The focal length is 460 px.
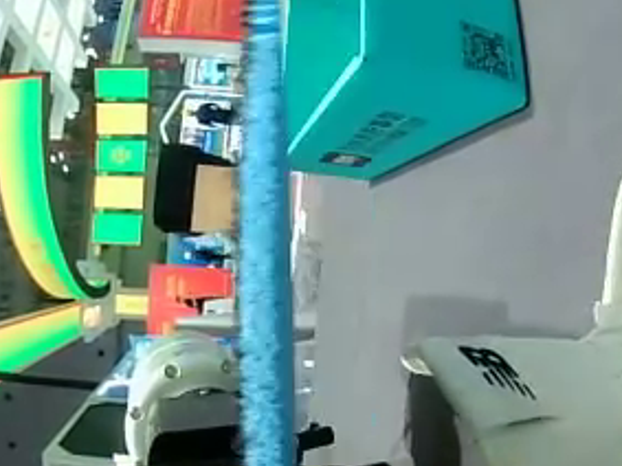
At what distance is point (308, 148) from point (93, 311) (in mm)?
7833

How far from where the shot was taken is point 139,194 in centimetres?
704.7

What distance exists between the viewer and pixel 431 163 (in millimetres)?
491

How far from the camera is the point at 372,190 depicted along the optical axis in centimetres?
67.0

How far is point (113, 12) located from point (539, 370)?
905.8 cm

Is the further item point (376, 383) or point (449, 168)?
point (376, 383)

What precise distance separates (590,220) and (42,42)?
28.852 ft

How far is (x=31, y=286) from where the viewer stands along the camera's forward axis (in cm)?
691.1

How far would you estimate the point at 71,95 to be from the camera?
273.60 inches

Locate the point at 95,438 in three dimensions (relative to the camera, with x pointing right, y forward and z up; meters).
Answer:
(-2.596, 4.784, -2.419)

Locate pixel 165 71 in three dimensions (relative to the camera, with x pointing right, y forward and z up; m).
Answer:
(-2.314, 7.129, 2.728)

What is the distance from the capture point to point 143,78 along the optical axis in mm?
6977

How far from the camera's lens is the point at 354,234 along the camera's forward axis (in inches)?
28.94

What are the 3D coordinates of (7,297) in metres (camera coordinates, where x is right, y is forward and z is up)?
(-5.156, 6.696, -0.944)

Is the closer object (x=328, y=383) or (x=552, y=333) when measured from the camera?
(x=552, y=333)

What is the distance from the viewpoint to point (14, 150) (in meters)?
6.00

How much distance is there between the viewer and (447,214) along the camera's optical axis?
1.486ft

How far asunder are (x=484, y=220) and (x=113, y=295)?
786.4cm

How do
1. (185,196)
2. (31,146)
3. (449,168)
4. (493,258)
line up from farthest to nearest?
(31,146)
(185,196)
(449,168)
(493,258)

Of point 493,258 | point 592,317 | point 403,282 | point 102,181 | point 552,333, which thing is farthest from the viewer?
point 102,181

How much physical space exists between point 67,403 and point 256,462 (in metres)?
7.48

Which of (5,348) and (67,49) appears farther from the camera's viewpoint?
(67,49)

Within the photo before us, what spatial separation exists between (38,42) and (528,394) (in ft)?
29.00
